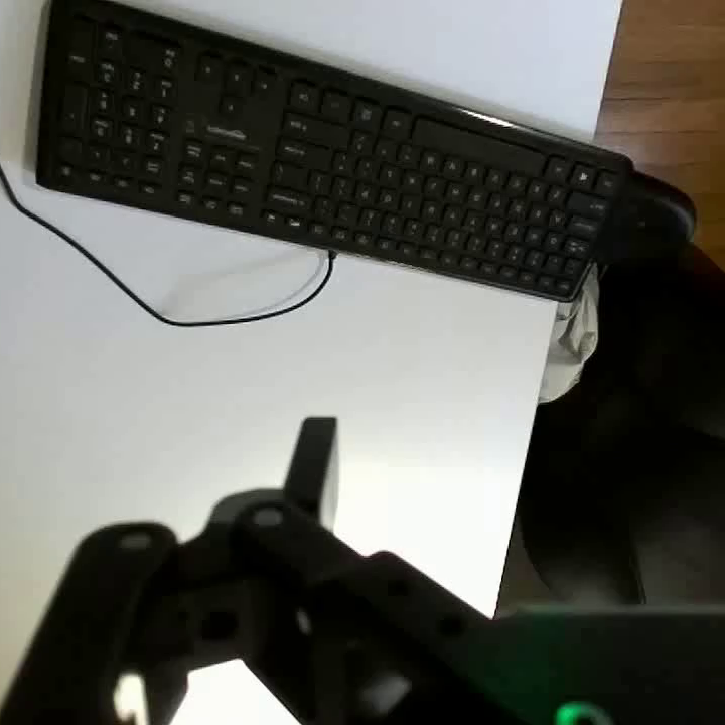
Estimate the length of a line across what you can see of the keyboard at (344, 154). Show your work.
Real size ≈ 44.0 cm
Opposite edges: (42, 87), (607, 214)
Apparent size = √((607 − 42)² + (214 − 87)²) = 579 px
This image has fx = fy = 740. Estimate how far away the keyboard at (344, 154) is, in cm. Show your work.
Depth = focal length × real size ÷ apparent size = 740 × 44.0 ÷ 579 = 56.2 cm
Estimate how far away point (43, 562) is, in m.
0.772
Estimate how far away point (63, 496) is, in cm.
72.5
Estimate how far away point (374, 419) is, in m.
0.727
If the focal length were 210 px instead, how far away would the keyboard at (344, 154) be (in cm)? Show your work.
Depth = focal length × real size ÷ apparent size = 210 × 44.0 ÷ 579 = 16.0 cm
